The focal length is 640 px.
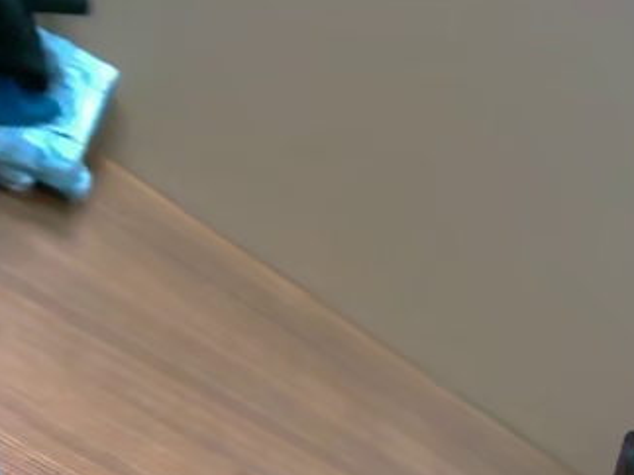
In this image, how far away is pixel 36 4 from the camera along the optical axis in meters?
0.403

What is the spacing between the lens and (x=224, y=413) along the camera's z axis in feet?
1.382

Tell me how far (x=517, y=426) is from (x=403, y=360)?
0.158 meters

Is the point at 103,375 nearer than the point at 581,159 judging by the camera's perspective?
Yes

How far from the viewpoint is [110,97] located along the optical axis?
579 millimetres

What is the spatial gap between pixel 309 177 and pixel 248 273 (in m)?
0.108

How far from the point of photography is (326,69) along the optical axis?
1.831 ft

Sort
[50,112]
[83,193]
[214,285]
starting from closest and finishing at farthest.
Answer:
[50,112] < [83,193] < [214,285]

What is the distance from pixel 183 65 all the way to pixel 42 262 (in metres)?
0.229

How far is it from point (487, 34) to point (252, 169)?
0.788 feet

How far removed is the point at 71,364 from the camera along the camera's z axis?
0.368 metres

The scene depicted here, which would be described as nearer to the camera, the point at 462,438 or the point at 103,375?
the point at 103,375

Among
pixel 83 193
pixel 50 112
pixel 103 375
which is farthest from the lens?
pixel 83 193

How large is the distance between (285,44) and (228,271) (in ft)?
0.681

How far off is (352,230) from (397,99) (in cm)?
13.4

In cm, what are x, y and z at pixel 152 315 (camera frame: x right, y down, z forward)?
(-11.8, 5.5, 45.4)

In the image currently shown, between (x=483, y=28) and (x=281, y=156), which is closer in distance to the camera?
(x=483, y=28)

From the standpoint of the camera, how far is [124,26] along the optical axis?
55.1 cm

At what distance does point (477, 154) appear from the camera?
0.582 metres

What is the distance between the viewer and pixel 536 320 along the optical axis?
65.3 cm

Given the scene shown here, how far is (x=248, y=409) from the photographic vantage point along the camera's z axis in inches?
17.43

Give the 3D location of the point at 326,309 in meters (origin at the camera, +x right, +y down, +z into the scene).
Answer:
(0.010, 0.074, 0.656)

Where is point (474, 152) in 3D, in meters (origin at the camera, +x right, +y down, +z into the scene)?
(0.143, -0.078, 0.581)
